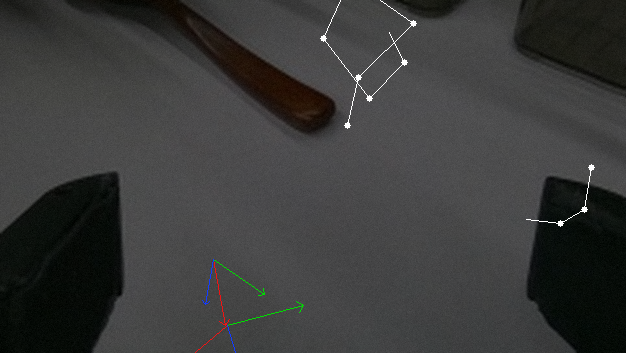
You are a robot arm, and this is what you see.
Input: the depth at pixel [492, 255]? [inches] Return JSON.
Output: {"estimate_in": 6.1}
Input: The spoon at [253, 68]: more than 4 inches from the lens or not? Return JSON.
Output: {"estimate": true}
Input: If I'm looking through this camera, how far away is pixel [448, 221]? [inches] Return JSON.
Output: {"estimate_in": 6.5}
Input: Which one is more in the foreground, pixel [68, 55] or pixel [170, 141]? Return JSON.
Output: {"estimate": "pixel [170, 141]"}
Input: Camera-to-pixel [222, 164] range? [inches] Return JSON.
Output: {"estimate_in": 7.3}
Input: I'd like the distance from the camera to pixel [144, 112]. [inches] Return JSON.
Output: {"estimate_in": 8.0}
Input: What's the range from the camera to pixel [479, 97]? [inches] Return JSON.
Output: {"estimate_in": 7.8}
